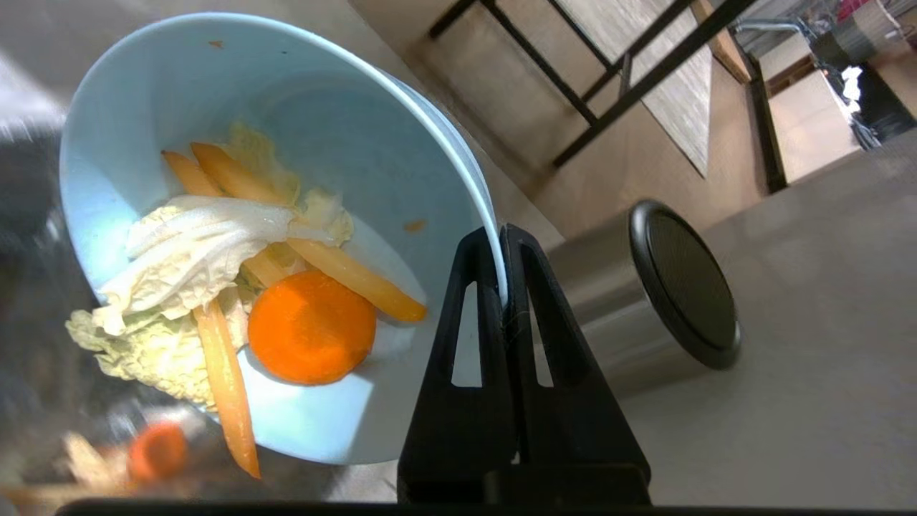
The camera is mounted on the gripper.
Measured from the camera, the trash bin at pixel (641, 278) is 45.6 cm away.
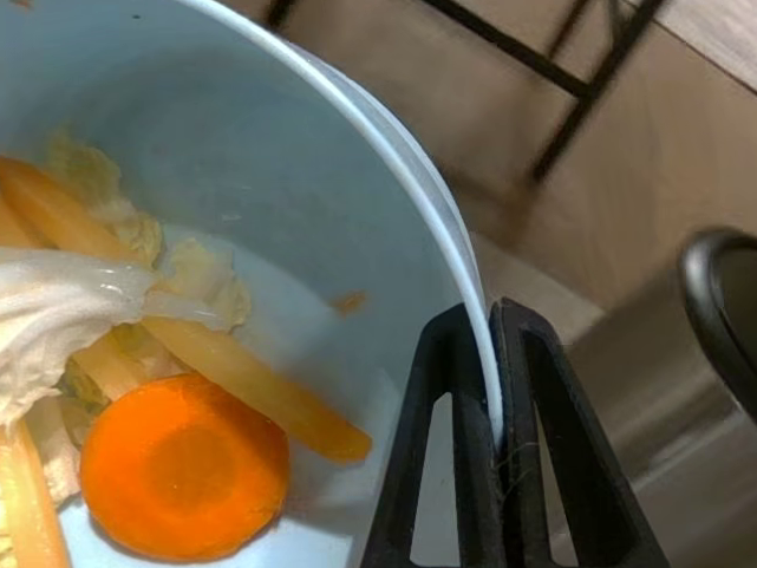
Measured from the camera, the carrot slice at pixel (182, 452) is 16.5 cm away.
